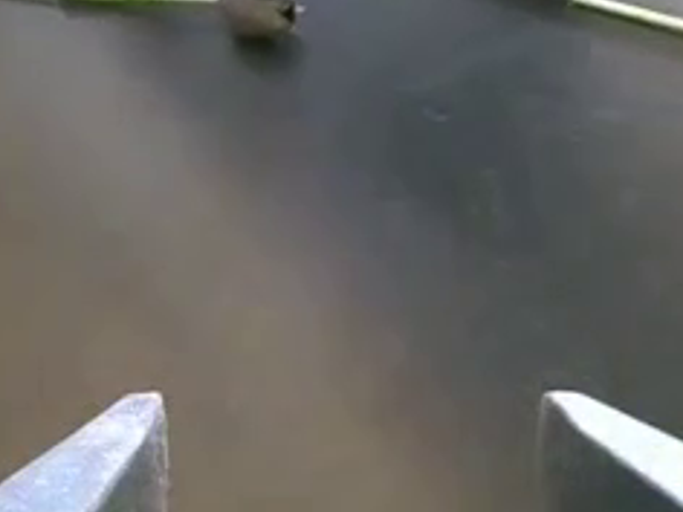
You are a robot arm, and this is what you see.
Q: Depth of the spot at x=397, y=310 from the viewer?
(1) 26 inches
(2) 18 inches
A: 2
Q: Depth of the spot at x=418, y=331 from the viewer?
(1) 18 inches
(2) 29 inches
(3) 7 inches
(4) 11 inches
A: 1
Q: Depth of the spot at x=296, y=284 from the viewer?
(1) 40 inches
(2) 19 inches
A: 2
Q: Depth of the spot at x=238, y=146 from the viewer?
(1) 3 inches
(2) 20 inches
(3) 11 inches
(4) 6 inches
A: 2
Q: Depth of the spot at x=149, y=449 from the viewer?
(1) 8 inches
(2) 13 inches
(3) 5 inches
(4) 4 inches
A: 4
Q: Depth of the spot at x=490, y=7 from the viewer?
(1) 33 inches
(2) 20 inches
(3) 13 inches
(4) 52 inches
A: 2
Q: What's the z-distance of the spot at x=533, y=374 from the camera?
(1) 10 inches
(2) 17 inches
A: 2
